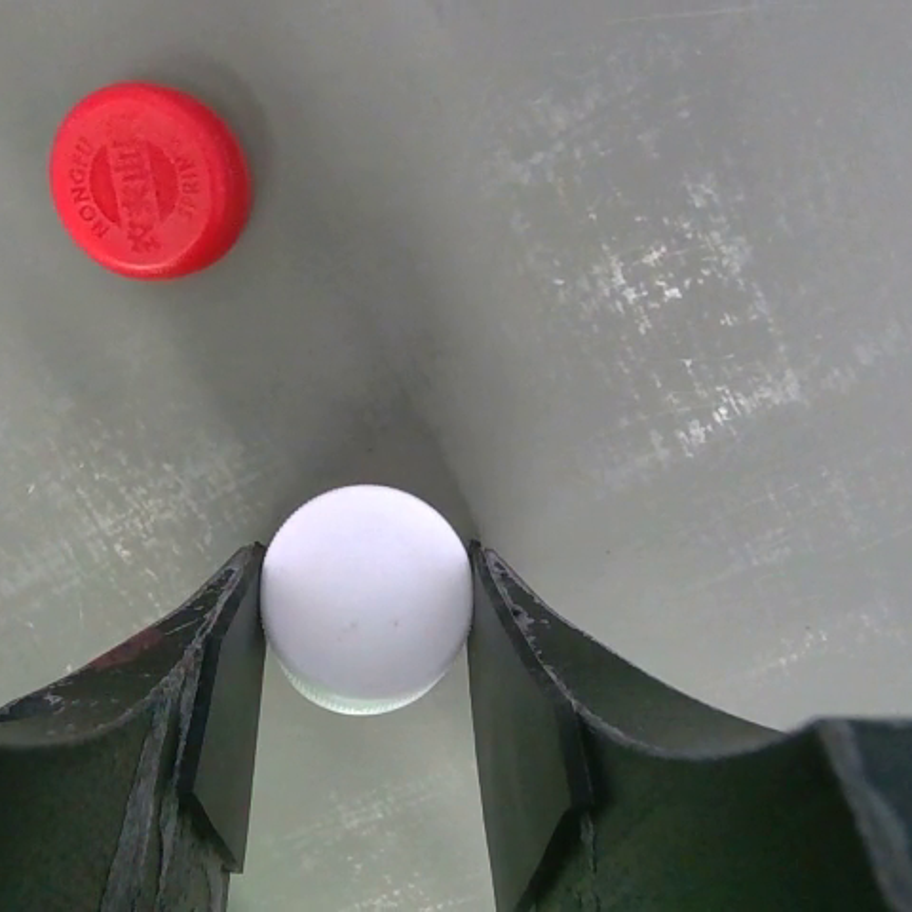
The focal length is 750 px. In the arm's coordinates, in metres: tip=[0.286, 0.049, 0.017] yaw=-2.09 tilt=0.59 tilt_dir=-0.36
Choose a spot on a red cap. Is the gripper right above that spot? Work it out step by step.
Red cap: pixel (151, 152)
Going straight down, the gripper lands at: (372, 563)
Offset right in the picture ≈ -0.035 m
Offset up in the picture ≈ 0.076 m
Picture right, in the arm's axes = (cos(yaw), sin(yaw)) = (cos(-2.09), sin(-2.09)) = (-0.496, -0.868)
Picture up, in the arm's axes = (-sin(yaw), cos(yaw)) = (0.868, -0.496)
Move = offset right × picture right + offset up × picture up = -0.035 × (-0.496, -0.868) + 0.076 × (0.868, -0.496) = (0.083, -0.007) m
Goal = tip + move = (0.286, 0.049) + (0.083, -0.007) = (0.369, 0.042) m
Length of the move = √(0.083² + (-0.007)²) = 0.083 m
Lined up (within 0.02 m)? 0.083 ≥ 0.02, so no
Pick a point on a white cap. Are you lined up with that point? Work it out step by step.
White cap: pixel (365, 595)
Going straight down, the gripper lands at: (372, 563)
Offset right in the picture ≈ 0.002 m
Offset up in the picture ≈ 0.005 m, ignoring height (the point only appears below the landing spot because of the viewpoint)
Picture right, in the arm's axes = (cos(yaw), sin(yaw)) = (cos(-2.09), sin(-2.09)) = (-0.496, -0.868)
Picture up, in the arm's axes = (-sin(yaw), cos(yaw)) = (0.868, -0.496)
Move = offset right × picture right + offset up × picture up = 0.002 × (-0.496, -0.868) + 0.005 × (0.868, -0.496) = (0.003, -0.004) m
Goal = tip + move = (0.286, 0.049) + (0.003, -0.004) = (0.289, 0.045) m
Length of the move = √(0.003² + (-0.004)²) = 0.005 m
Lined up (within 0.02 m)? 0.005 < 0.02, so yes
